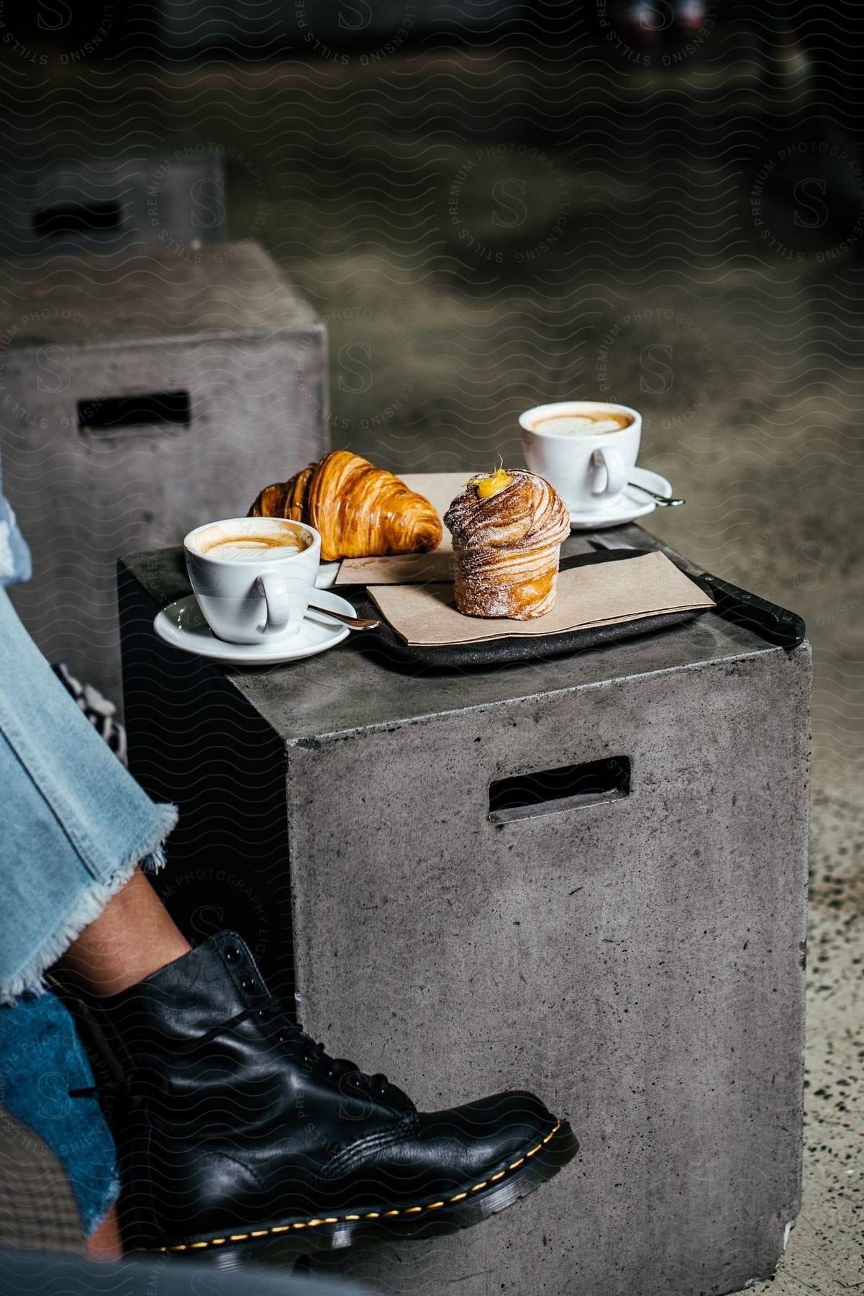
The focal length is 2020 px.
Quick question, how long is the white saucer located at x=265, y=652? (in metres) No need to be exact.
0.13 m.
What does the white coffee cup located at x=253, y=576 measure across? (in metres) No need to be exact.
0.09 m.
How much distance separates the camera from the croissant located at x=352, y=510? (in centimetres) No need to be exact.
152 cm.
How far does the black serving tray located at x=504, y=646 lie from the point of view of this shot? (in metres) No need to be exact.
1.38 m.
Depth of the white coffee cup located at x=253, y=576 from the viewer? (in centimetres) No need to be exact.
136 cm.
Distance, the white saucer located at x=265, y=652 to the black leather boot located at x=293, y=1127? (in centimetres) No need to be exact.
32 cm.
